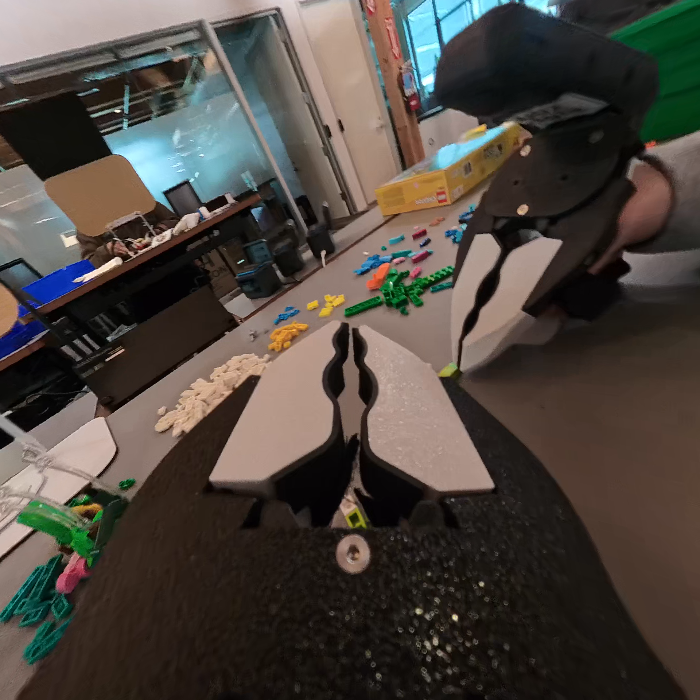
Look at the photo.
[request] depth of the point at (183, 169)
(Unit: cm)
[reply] 331.6
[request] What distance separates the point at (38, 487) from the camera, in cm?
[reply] 31.9
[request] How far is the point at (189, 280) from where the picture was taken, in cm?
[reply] 160.4
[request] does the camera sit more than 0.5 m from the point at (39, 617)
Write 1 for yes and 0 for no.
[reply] 0
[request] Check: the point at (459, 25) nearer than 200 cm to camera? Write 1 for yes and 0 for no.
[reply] 0
